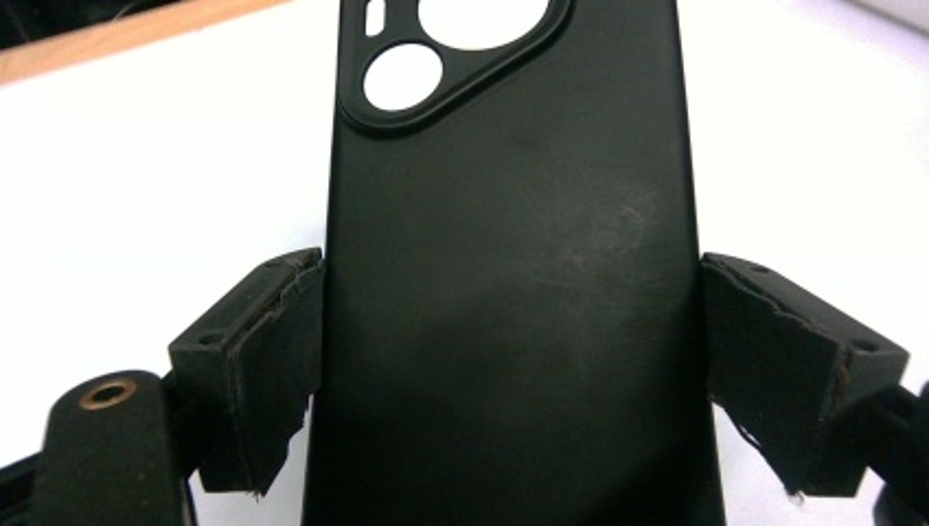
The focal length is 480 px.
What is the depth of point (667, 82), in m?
0.097
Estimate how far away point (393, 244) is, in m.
0.096
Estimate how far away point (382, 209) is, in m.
0.097
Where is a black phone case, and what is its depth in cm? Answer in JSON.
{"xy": [511, 406], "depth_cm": 8.6}
